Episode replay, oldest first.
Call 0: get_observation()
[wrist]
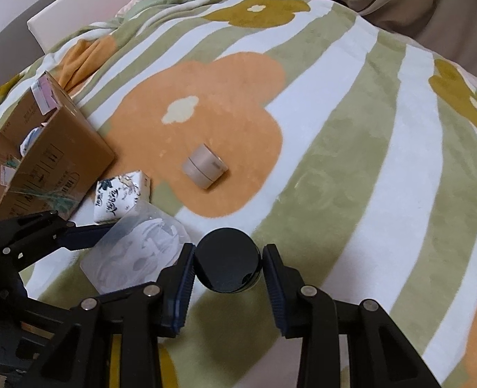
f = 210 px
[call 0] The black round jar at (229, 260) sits 104 mm from the camera.
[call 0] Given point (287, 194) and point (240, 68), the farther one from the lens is point (240, 68).
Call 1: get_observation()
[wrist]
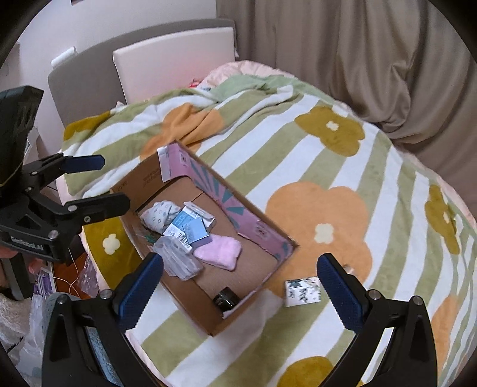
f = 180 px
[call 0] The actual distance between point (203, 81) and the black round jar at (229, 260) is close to 248 mm.
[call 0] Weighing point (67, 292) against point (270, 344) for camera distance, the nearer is point (270, 344).
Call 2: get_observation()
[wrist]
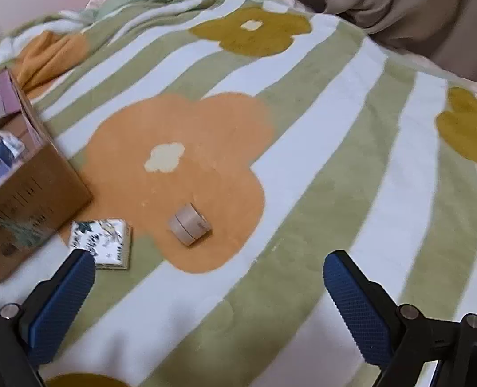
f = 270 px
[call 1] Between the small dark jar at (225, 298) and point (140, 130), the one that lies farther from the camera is point (140, 130).
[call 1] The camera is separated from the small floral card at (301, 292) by 272 mm.
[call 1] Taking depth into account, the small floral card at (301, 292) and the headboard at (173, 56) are 1003 mm apart.
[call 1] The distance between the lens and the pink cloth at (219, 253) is 294 mm.
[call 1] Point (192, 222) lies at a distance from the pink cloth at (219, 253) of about 68 mm.
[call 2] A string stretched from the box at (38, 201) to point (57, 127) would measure 206 mm.
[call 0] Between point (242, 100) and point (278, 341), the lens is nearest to point (278, 341).
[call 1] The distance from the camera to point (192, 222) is 299 mm.
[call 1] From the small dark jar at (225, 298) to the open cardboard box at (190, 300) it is 65 mm.
